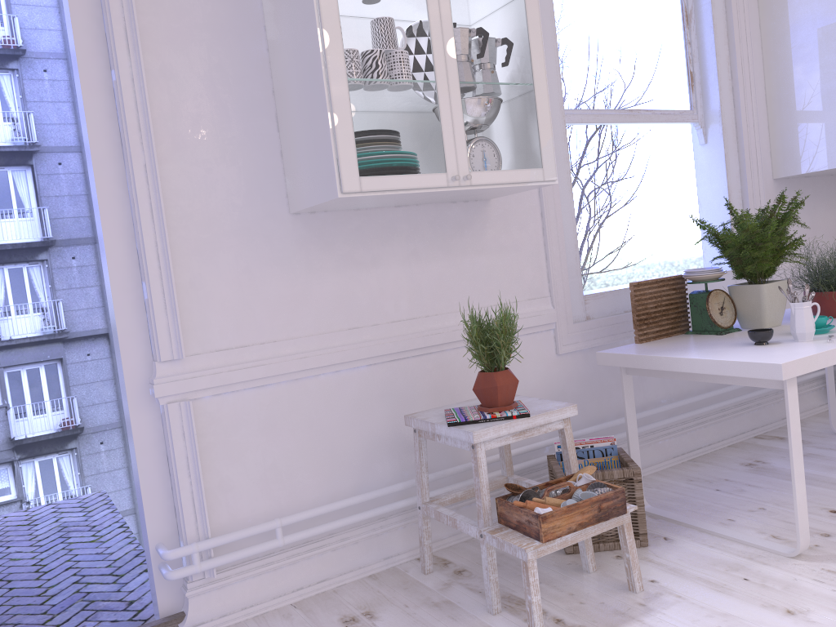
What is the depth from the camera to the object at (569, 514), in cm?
207.3
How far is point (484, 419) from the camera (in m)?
2.221
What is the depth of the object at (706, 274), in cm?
282.6
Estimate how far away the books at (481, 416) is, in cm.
222.6
